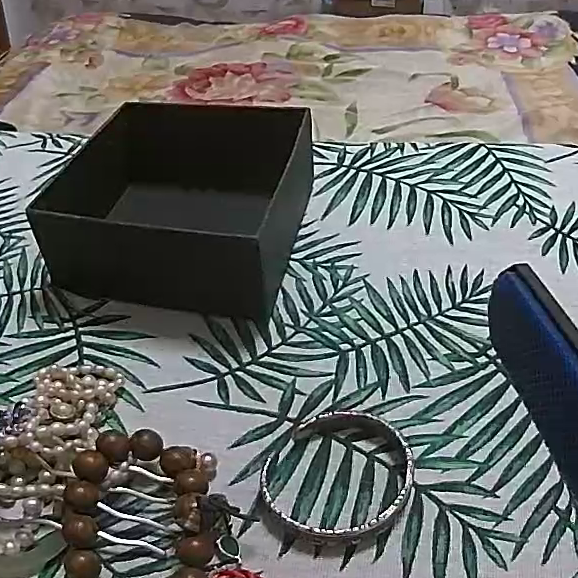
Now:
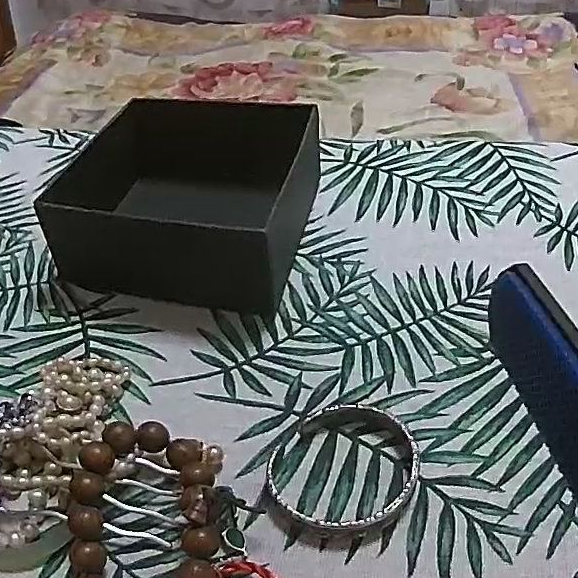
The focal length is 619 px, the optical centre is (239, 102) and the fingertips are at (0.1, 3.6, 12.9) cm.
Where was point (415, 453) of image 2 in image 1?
[410, 459]
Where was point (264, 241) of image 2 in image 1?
[256, 247]
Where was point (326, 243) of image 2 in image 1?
[319, 248]
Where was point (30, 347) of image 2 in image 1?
[23, 354]
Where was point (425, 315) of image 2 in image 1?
[419, 319]
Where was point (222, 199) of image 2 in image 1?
[214, 204]
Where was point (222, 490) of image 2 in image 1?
[216, 498]
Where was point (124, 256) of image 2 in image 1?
[116, 263]
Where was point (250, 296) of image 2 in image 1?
[243, 302]
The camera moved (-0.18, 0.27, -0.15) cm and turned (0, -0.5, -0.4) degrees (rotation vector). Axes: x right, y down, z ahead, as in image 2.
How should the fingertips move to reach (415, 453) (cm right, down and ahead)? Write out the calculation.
In image 1: (410, 459)
Lens distortion: too large to triangulate
Depth ≈ 20.2 cm
Right of the camera ≈ 6.7 cm
Down from the camera ≈ 13.5 cm
From the fingertips = (right, down, depth) − fingertips = (6.7, 13.5, 20.2) − (0.1, 3.6, 12.9) = (6.6, 9.9, 7.3) cm
Between the fingers? no
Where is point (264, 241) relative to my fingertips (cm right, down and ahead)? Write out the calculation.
In image 1: (256, 247)
Lens distortion: small
With the camera's turn undone = (256, 247) rotated by (0, 0.5, 0.4) degrees = (260, 247)
Disparity in y = 247 − 241 = 6 px, too small to triangulate
Depth ≈ 27.3 cm
Right of the camera ≈ 1.1 cm
Down from the camera ≈ 6.3 cm
From the fingertips = (right, down, depth) − fingertips = (1.1, 6.3, 27.3) − (0.1, 3.6, 12.9) = (1.0, 2.7, 14.4) cm
Between the fingers? no
